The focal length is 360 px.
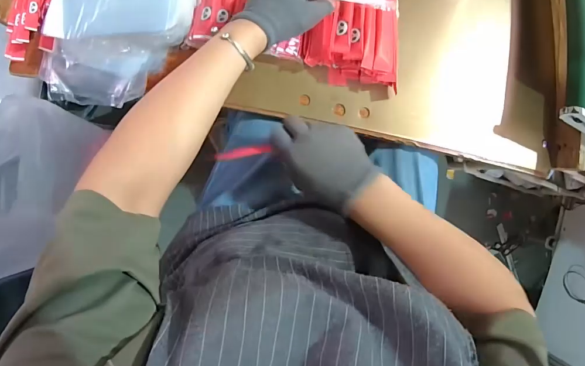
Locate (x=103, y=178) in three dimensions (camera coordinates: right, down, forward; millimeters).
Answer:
(-145, -2, 249)

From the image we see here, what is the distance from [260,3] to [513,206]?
109.2cm

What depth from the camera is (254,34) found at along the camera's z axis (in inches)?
12.69

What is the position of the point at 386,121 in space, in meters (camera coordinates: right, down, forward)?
(0.129, -0.083, 0.473)

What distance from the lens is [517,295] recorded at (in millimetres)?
301

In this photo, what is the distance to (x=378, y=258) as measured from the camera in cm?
35.8

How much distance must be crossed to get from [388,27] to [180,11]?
26.1 cm

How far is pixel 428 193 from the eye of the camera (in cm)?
50.3

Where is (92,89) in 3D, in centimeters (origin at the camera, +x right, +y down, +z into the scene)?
(-28.0, -12.8, 43.4)

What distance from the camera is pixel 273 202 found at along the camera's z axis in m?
0.448

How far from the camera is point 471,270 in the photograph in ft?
1.016

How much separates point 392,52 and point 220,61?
23.0 cm

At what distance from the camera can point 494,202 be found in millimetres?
1028

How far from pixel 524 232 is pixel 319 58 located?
1.046m

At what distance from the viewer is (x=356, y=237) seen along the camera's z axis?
370 millimetres

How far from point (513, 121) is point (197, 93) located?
0.459 metres

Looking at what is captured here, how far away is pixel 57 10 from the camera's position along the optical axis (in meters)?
0.359
